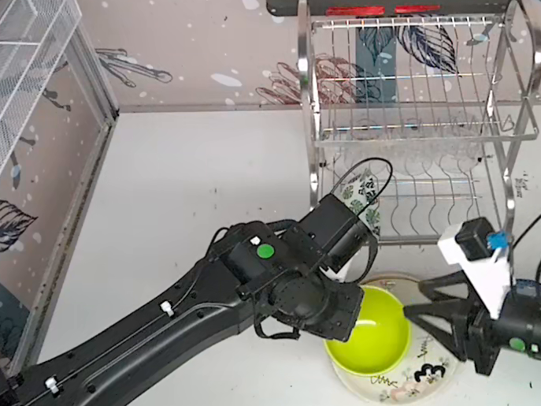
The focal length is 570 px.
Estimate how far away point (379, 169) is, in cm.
105.8
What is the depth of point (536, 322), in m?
0.54
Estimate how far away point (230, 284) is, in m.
0.49
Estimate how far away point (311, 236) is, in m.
0.58
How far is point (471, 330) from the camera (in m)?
0.54
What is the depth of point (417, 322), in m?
0.61
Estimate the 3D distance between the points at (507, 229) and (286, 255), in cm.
50.4
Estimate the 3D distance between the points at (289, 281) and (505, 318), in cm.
21.3
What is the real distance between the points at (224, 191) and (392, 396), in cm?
49.5
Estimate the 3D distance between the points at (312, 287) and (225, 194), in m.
0.58
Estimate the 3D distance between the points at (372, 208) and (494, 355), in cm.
46.2
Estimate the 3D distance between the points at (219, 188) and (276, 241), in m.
0.60
